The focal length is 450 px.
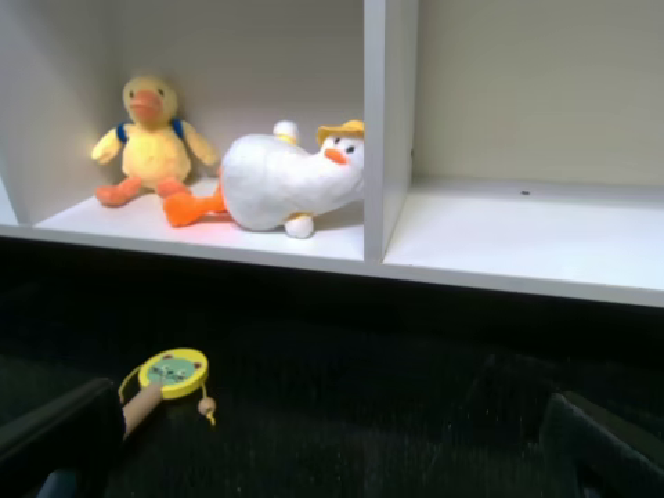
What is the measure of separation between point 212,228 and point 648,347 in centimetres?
36.9

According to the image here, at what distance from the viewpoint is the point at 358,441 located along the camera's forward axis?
291 mm

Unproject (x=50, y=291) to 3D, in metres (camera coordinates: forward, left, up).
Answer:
(0.474, 0.294, -0.044)

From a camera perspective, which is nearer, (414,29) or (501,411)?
(501,411)

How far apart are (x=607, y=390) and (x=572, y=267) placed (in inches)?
3.85

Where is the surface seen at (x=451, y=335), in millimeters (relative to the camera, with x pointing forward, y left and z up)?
(382, -102, -73)

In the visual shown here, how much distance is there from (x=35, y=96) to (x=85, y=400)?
16.00 inches

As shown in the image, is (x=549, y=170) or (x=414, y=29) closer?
(x=414, y=29)

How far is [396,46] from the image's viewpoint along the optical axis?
0.303 m

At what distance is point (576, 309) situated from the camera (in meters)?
0.406

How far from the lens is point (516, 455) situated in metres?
0.278

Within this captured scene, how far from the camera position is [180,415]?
31.6 cm

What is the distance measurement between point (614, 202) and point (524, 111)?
0.391 feet

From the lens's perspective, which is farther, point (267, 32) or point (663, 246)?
point (267, 32)

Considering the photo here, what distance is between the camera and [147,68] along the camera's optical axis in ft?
1.572

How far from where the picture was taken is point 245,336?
15.39 inches

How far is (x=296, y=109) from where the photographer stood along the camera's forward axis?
18.26 inches

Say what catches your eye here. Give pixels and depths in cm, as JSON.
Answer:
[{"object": "stick", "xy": [170, 376], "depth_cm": 33.0}, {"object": "white duck plush", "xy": [292, 181], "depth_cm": 34.0}, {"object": "yellow duck plush", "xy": [148, 137], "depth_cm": 44.3}]
